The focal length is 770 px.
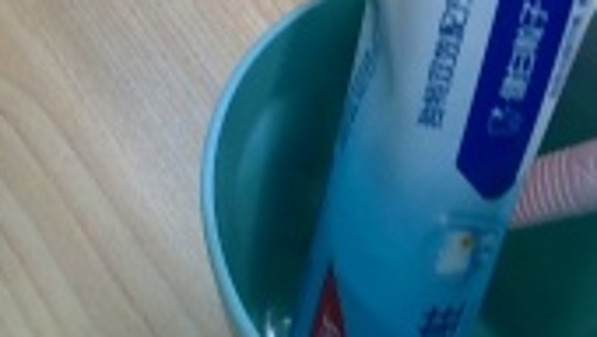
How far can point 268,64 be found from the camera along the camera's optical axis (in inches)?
5.41

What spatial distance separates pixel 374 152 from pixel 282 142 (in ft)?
0.116

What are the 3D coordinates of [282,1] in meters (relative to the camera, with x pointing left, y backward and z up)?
(0.006, -0.265, 0.059)

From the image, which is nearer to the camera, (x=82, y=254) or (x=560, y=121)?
(x=560, y=121)

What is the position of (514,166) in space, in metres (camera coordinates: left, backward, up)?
(-0.033, -0.119, 0.001)

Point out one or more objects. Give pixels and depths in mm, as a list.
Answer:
- teal cup (261, 131): 150 mm
- pink toothbrush (595, 166): 135 mm

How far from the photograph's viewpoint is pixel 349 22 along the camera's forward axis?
0.474 feet

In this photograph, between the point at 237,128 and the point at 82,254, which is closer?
the point at 237,128

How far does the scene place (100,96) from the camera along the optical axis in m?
0.245

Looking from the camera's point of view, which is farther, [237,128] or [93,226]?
[93,226]

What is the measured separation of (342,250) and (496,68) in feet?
0.153

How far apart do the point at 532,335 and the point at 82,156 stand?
13.7 cm

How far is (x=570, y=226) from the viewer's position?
16.8 centimetres

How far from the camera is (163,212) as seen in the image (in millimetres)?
227

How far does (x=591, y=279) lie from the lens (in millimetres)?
163

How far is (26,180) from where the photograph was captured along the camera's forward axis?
230mm

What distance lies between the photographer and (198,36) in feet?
0.843

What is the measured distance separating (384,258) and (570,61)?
44 mm
